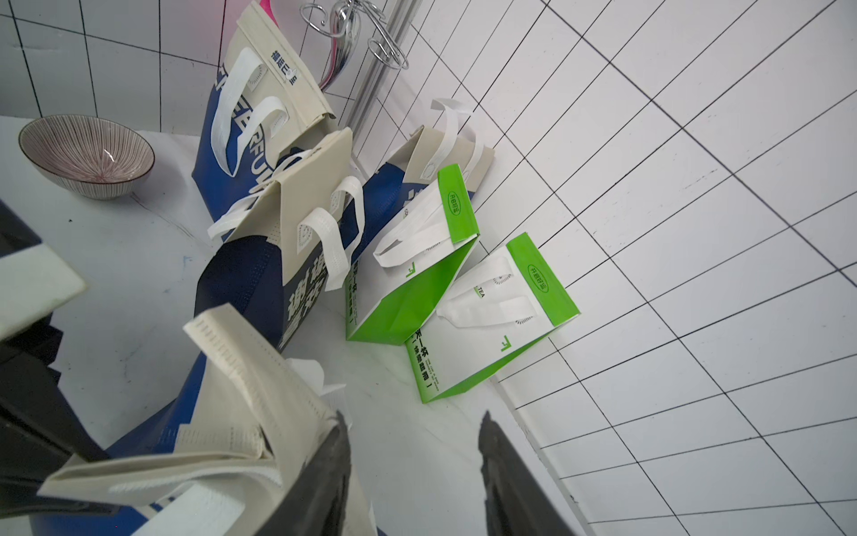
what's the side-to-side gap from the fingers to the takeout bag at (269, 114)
Left: 0.167 m.
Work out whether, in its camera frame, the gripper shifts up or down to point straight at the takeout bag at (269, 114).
Up.
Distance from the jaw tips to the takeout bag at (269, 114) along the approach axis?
About 0.306 m.
